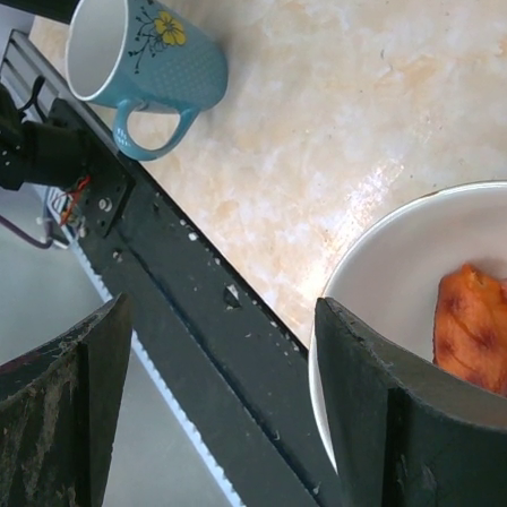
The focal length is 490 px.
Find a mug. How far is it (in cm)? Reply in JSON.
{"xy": [146, 66], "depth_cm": 32.1}
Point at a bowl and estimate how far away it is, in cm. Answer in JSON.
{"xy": [470, 224], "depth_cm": 20.9}
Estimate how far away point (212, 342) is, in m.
0.38
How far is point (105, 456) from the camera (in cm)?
11.8
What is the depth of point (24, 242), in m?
0.62
